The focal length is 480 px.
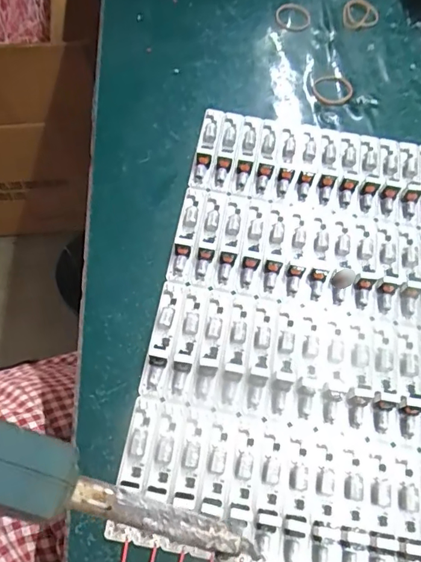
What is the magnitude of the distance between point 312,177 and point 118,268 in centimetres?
15.1

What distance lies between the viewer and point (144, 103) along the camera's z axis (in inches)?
14.97

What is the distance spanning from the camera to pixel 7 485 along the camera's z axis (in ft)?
0.53

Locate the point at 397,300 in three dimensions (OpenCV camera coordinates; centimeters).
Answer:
(12.0, 1.3, 31.0)

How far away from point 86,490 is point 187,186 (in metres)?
0.22

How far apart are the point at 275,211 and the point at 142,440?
17.5cm

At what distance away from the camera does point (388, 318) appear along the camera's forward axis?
30.8 centimetres

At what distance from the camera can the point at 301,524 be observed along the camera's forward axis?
247mm

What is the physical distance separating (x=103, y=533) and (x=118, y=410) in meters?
0.06

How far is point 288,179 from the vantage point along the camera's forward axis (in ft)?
1.13

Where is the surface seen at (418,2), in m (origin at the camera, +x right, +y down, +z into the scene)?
(0.189, -0.253, 0.444)

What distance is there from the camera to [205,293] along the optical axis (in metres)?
0.31

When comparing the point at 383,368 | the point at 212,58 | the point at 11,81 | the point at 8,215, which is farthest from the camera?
the point at 8,215

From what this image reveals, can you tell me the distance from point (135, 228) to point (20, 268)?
0.86 m

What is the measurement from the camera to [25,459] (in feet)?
0.54

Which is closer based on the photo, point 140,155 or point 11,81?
point 140,155

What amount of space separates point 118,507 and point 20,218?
3.200ft

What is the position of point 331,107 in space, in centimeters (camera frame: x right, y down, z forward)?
(9.5, -13.6, 38.2)

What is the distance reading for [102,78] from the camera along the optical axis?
387mm

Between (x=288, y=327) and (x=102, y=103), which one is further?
(x=102, y=103)

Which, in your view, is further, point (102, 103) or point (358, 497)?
point (102, 103)

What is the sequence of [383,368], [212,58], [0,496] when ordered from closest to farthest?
[0,496]
[383,368]
[212,58]

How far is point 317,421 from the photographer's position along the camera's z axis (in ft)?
0.91
